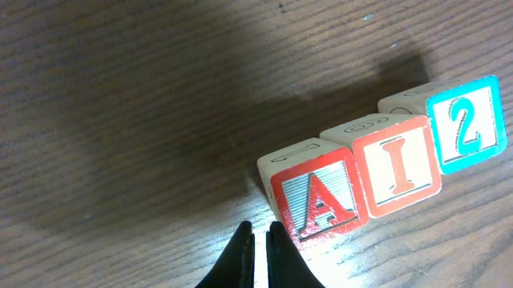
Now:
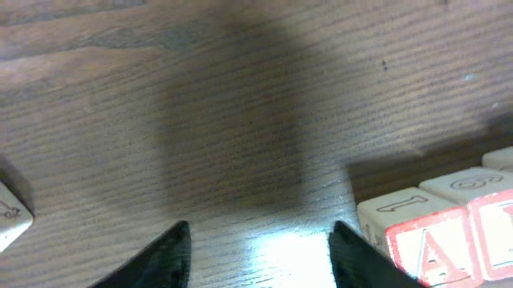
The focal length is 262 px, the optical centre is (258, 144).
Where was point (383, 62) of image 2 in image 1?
[280, 5]
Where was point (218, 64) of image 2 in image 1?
[86, 16]
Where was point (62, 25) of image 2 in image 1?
out of view
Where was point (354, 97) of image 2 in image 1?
[253, 45]
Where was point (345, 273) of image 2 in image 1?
on the gripper
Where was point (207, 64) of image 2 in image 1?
[71, 16]
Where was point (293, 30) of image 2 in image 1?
out of view
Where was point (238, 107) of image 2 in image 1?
[120, 67]
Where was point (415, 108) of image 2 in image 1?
[318, 53]
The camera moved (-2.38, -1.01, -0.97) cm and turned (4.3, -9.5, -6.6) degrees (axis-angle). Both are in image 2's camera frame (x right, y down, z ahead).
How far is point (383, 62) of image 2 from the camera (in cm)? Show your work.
In image 1: (280, 5)
Lens distortion: small
With the camera's turn undone = (280, 5) rotated by (-4.3, 9.5, 6.6) degrees = (338, 31)
Disparity in x = 338 − 383 = -45 px
Pixels from centre = 338 − 258 = 80 px
Depth = (focal length × move right − pixels from centre × move ahead) ÷ disparity = (262 × (-2.38) − 80 × (-0.97)) ÷ (-45) = (-623.56 − (-77.6)) ÷ (-45) = -545.96 ÷ (-45) = 12.1 cm
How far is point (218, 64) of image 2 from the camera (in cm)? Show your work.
In image 1: (86, 16)
Lens distortion: small
With the camera's turn undone = (86, 16) rotated by (-4.3, 9.5, 6.6) degrees = (159, 34)
Disparity in x = 159 − 218 = -59 px
Pixels from centre = 159 − 258 = -99 px
Depth = (focal length × move right − pixels from centre × move ahead) ÷ disparity = (262 × (-2.38) − (-99) × (-0.97)) ÷ (-59) = (-623.56 − 96.03) ÷ (-59) = -719.59 ÷ (-59) = 12.2 cm
